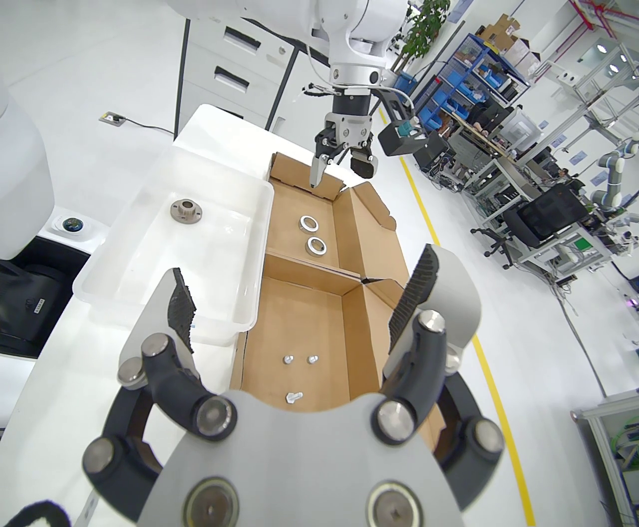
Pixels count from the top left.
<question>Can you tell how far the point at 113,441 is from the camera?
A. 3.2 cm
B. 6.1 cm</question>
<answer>B</answer>
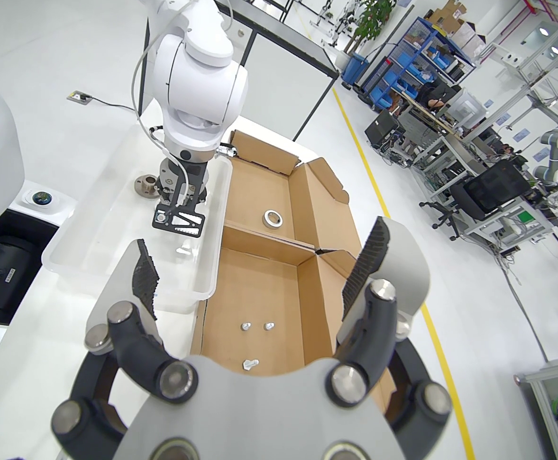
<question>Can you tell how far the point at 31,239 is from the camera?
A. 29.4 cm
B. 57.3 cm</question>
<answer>B</answer>
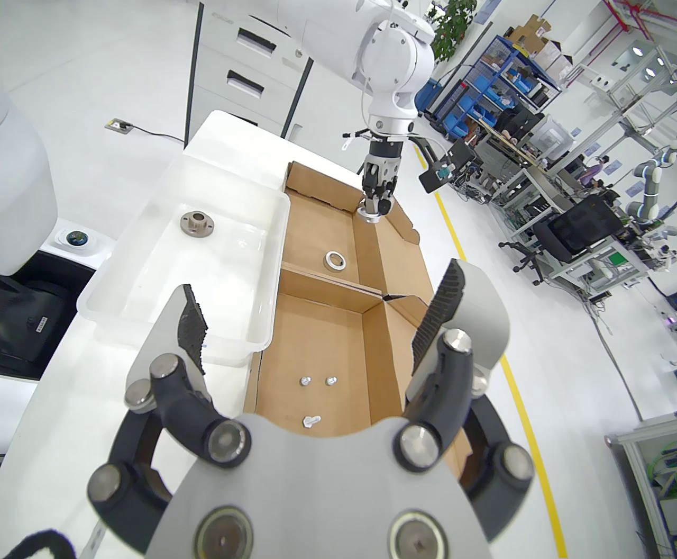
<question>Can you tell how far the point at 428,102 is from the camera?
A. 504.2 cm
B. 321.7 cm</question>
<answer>A</answer>
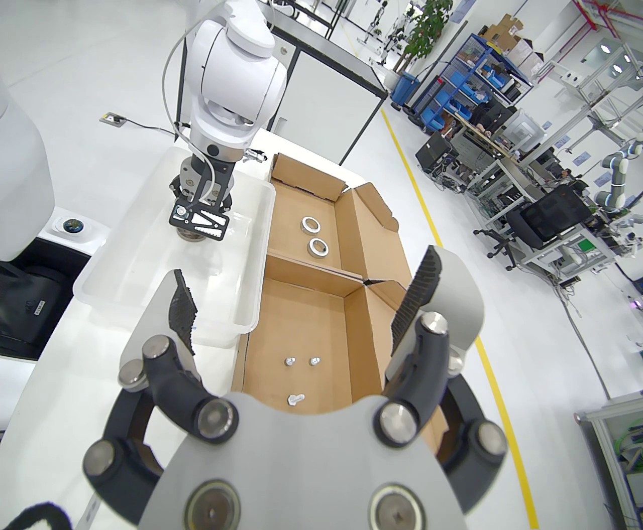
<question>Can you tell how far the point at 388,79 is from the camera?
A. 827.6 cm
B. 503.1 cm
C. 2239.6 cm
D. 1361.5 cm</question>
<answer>B</answer>
